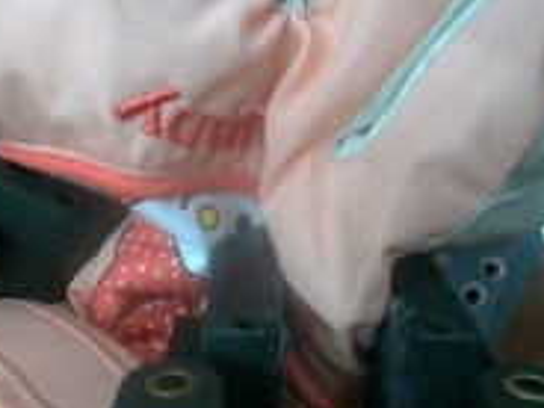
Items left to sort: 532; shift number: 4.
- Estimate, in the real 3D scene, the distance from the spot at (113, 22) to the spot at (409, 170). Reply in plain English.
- Straight-line distance, the spot at (113, 22) to the spot at (409, 170): 45 mm.
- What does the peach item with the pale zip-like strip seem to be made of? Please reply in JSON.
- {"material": "fabric"}
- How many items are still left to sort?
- There are 532 items left to sort.
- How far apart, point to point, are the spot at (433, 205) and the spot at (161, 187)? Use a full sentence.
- The 3D distance between the spot at (433, 205) and the spot at (161, 187) comes to 43 mm.
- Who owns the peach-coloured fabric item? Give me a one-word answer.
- Unknown
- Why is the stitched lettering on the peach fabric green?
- It's actually red.
